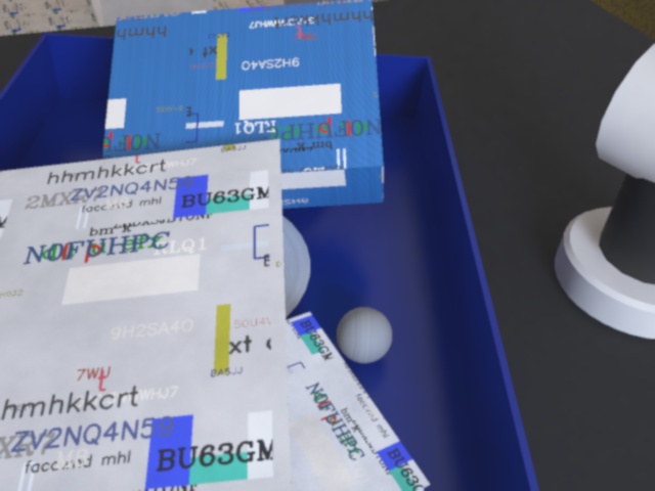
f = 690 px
The scene depth at the box near <256, 92> is 21.3 inches.
The depth of the ball near <364, 335> is 18.6 inches.
Point <20, 371> is at a depth of 15.7 inches.
A string stretched from the ball near <364, 335> to the box near <256, 92> would measure 8.3 inches.
Point <488, 299> has a depth from the camera of 17.9 inches.
